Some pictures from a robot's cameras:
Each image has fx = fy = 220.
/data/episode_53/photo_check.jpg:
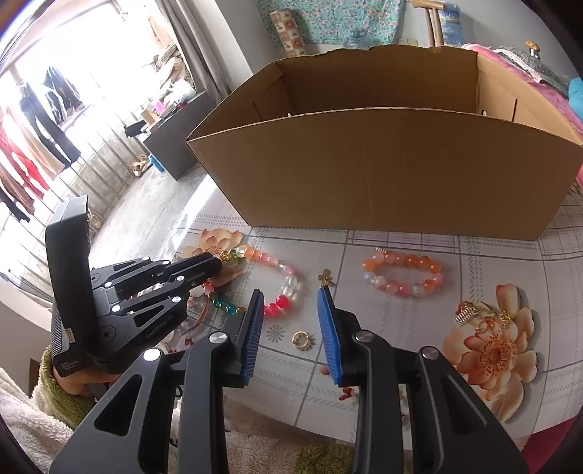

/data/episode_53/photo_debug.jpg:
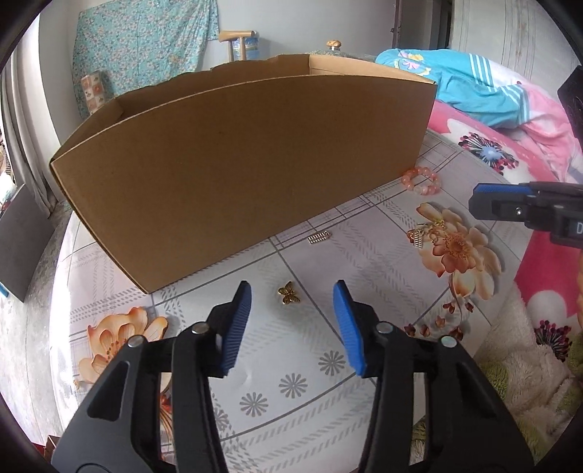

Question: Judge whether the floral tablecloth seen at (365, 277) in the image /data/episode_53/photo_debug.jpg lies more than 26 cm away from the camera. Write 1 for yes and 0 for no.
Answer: 0

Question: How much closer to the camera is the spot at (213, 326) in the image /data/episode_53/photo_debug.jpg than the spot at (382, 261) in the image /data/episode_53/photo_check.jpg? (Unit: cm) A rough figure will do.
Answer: 8 cm

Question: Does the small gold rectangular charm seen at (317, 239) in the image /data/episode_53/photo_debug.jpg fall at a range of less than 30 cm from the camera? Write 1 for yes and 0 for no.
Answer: 1

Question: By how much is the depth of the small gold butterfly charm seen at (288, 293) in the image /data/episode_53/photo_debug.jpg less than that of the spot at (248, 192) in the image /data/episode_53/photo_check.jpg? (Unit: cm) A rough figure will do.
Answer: 4 cm

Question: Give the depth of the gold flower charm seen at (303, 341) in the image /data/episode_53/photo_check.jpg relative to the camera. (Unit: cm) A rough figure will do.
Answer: Roughly 15 cm

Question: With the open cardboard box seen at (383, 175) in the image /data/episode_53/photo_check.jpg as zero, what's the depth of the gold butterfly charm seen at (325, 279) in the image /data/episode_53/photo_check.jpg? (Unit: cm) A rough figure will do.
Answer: Roughly 5 cm

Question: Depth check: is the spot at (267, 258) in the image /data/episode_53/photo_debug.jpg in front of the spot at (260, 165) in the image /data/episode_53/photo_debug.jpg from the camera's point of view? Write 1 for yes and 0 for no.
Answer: 0

